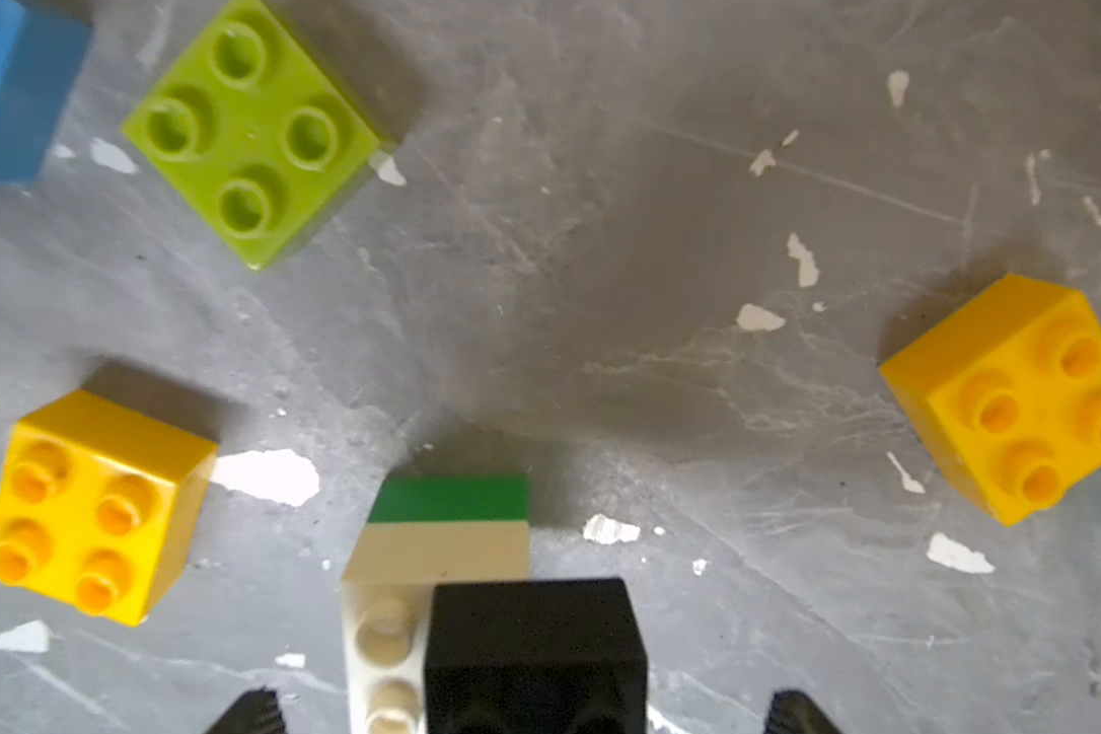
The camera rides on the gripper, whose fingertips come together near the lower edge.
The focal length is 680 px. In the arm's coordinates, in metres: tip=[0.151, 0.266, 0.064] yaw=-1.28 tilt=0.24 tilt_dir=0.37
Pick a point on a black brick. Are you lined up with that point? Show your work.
Black brick: pixel (532, 655)
Where the gripper would land: (515, 725)
Error right in the image ≈ 0.002 m
Error up in the image ≈ 0.011 m
Image right, in the arm's axes = (cos(yaw), sin(yaw)) = (cos(-1.28), sin(-1.28)) = (0.287, -0.958)
Image up, in the arm's axes = (-sin(yaw), cos(yaw)) = (0.958, 0.287)
Move = error right × image right + error up × image up = 0.002 × (0.287, -0.958) + 0.011 × (0.958, 0.287) = (0.011, 0.001) m
Goal = tip + move = (0.151, 0.266) + (0.011, 0.001) = (0.162, 0.267) m
Distance to move = √(0.011² + 0.001²) = 0.011 m
Lined up (within 0.02 m)? 0.011 < 0.02, so yes
